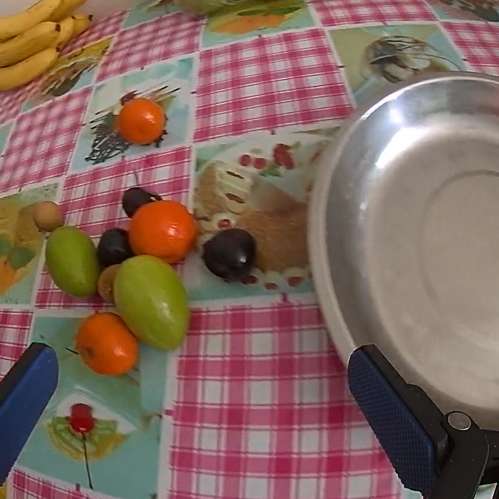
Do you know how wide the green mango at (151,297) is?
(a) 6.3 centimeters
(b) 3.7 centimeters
(b) 3.7 centimeters
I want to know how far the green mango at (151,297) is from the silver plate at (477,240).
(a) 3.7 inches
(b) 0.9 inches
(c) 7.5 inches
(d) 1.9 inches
(c) 7.5 inches
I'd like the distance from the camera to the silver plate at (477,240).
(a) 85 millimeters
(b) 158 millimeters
(b) 158 millimeters
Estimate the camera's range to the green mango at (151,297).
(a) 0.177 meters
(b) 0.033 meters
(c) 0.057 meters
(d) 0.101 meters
(a) 0.177 meters
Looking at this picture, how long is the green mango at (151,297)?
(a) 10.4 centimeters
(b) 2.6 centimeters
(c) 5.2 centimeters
(c) 5.2 centimeters
